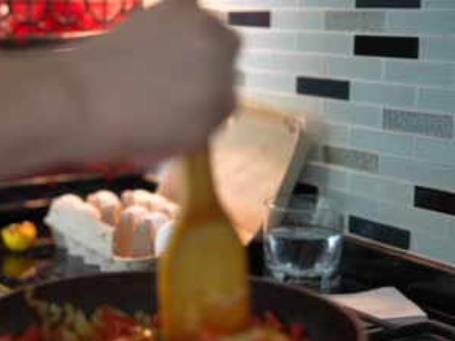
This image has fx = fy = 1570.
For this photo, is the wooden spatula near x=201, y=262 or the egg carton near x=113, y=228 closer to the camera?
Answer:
wooden spatula
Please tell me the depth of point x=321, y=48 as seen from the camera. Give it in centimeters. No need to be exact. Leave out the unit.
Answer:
160
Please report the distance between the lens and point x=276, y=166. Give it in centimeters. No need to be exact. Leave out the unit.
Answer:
161
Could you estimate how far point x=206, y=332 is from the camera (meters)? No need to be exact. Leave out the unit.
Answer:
1.06
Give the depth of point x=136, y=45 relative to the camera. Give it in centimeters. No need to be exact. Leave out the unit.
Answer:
103
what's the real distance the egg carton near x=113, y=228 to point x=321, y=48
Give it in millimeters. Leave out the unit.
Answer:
280
